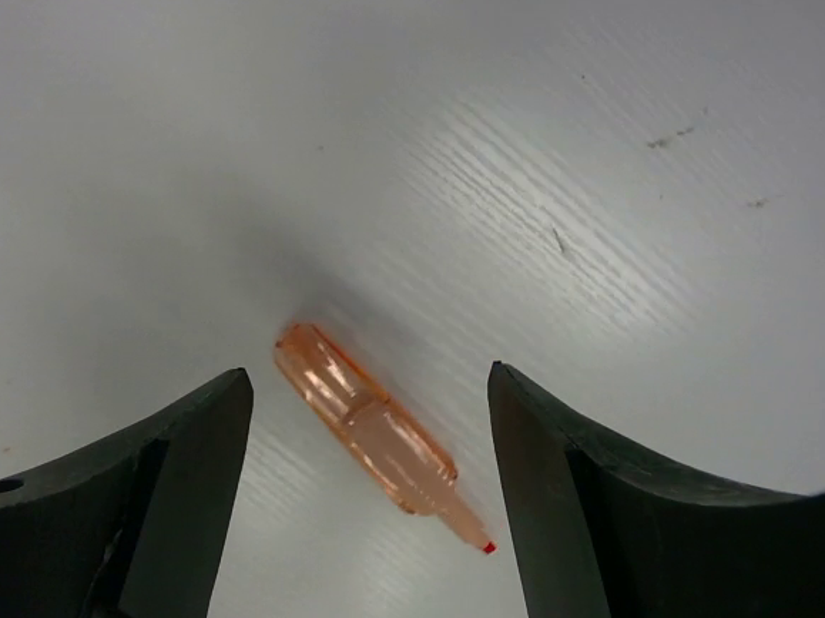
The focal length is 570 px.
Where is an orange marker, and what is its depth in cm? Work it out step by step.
Pixel: (416, 472)
Opposite edges: (284, 331), (489, 551)
Size in pixels = sqrt((489 - 284)**2 + (551 - 331)**2) = 301 px
Real size ~ 11.7 cm
Distance = focal length * real size / size in pixels = 570 * 11.7 / 301 = 22.2 cm
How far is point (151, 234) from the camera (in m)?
0.202
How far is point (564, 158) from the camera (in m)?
0.201
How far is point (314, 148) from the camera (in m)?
0.199
